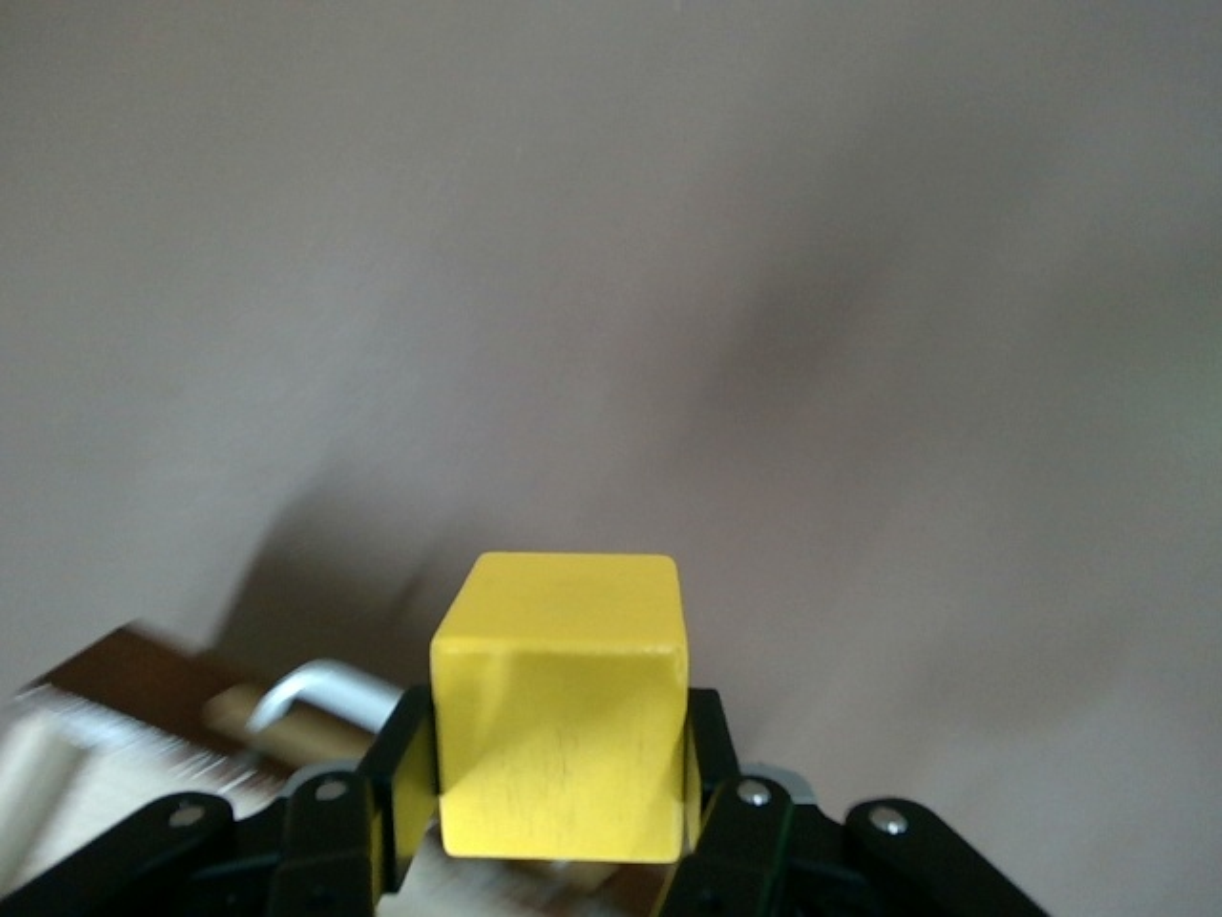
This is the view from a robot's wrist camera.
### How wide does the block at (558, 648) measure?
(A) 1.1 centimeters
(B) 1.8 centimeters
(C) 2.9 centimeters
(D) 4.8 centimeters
D

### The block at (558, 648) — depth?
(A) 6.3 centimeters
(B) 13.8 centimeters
B

